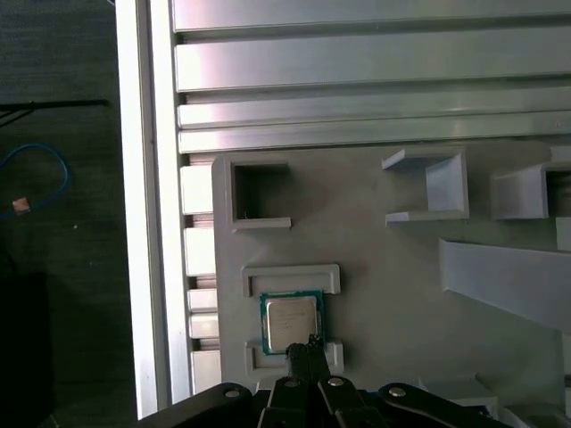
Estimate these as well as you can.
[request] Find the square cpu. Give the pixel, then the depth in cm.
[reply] (290, 319), 20.8 cm
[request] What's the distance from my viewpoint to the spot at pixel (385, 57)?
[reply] 23.1 cm.
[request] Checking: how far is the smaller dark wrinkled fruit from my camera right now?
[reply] I can't see the smaller dark wrinkled fruit here.
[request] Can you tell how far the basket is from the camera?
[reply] I can't tell, because I don't see any basket.
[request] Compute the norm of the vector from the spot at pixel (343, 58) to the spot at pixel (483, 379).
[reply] 22.6 cm.
